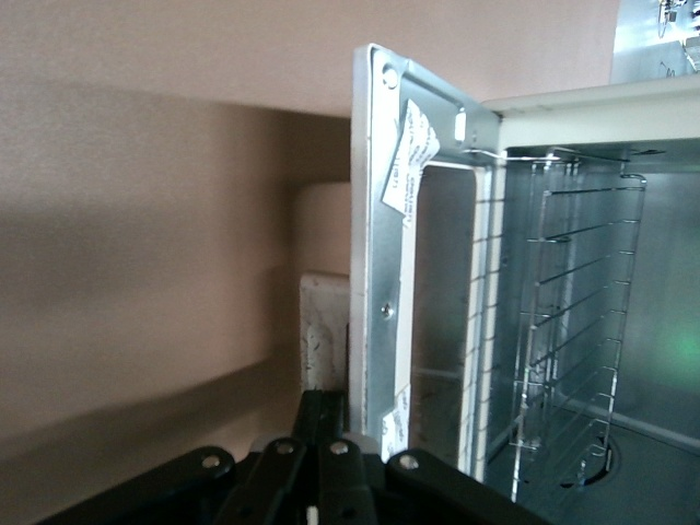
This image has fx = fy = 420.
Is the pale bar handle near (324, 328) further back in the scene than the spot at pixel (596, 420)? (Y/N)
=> N
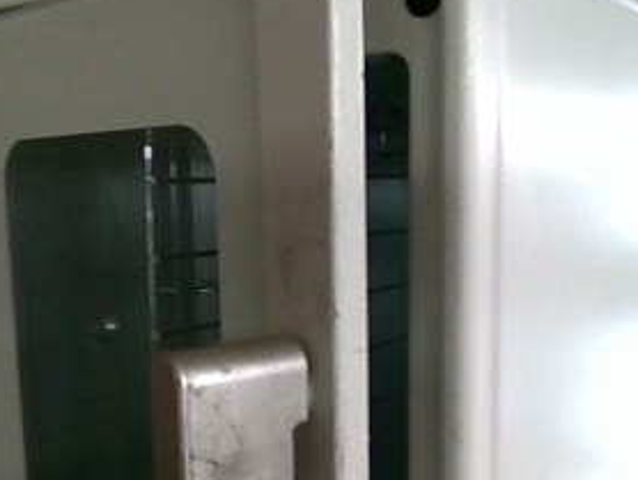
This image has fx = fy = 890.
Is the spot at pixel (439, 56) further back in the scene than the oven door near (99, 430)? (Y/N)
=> N
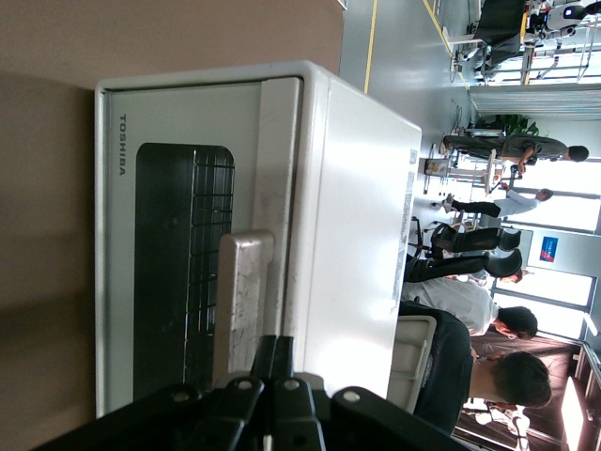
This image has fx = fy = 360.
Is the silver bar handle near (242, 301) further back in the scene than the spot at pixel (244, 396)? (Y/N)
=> Y
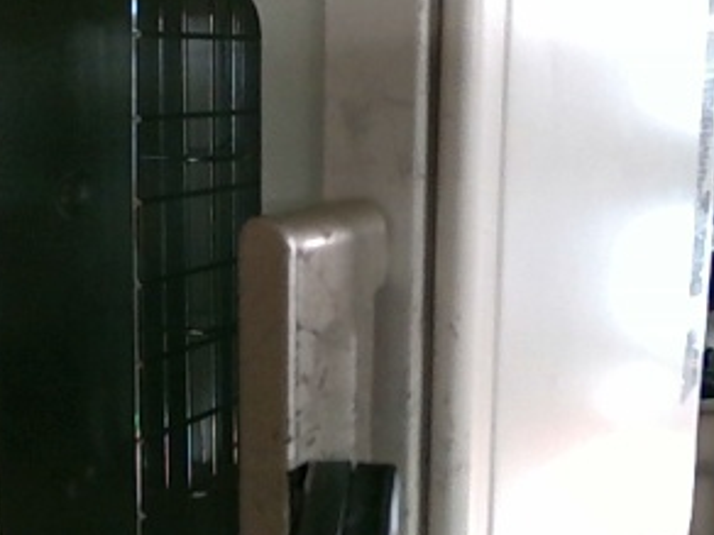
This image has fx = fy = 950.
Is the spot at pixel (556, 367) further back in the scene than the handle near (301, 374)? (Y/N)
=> Y
